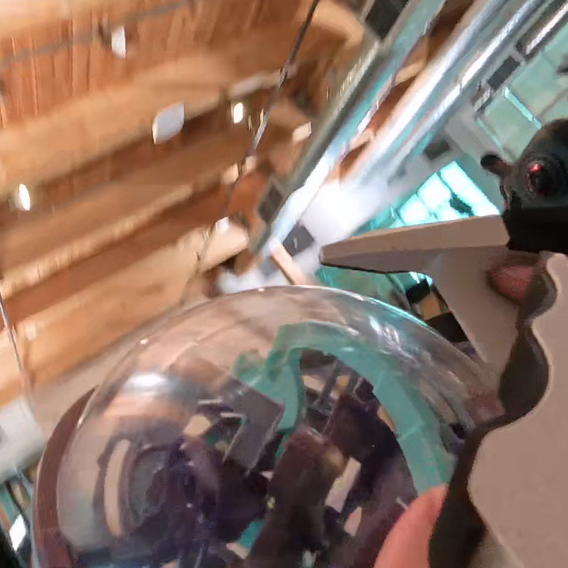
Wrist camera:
sensor-to-pixel column 530, row 416 distance:
8.7 cm
farther from camera (pixel column 54, row 194 vs pixel column 310, row 460):
Pixel column 54, row 194
pixel column 206, row 39 distance to camera:
427.2 cm
pixel column 270, row 343 depth estimate:
17.6 cm
sensor-to-pixel column 407, row 320 distance:
19.4 cm
d(pixel column 530, row 416, pixel column 310, row 460):
8.0 cm
